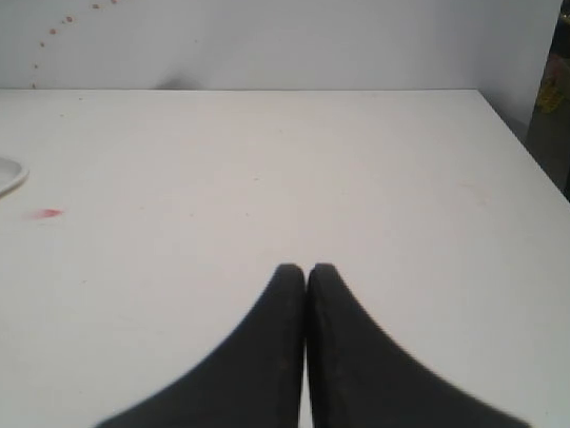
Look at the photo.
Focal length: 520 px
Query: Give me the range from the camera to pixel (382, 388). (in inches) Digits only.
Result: 2.7
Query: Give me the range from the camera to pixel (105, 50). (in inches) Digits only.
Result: 28.2
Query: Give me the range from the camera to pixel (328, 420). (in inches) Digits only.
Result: 2.8
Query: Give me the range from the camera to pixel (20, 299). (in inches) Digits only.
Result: 15.2
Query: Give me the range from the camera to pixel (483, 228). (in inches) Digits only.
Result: 18.1
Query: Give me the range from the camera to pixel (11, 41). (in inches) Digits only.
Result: 28.1
